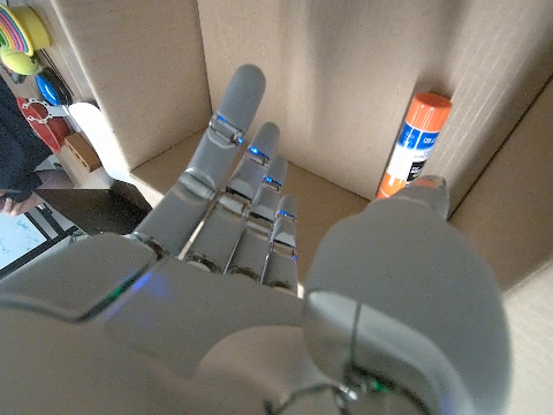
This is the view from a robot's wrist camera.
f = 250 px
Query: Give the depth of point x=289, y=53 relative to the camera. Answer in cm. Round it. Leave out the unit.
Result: 24
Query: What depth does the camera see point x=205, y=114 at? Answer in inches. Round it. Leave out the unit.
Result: 13
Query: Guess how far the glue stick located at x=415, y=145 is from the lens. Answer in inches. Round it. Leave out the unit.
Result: 8
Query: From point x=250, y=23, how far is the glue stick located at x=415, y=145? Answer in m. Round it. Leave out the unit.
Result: 0.18
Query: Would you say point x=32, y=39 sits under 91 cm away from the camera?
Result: yep
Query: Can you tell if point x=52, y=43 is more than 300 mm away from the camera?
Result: yep
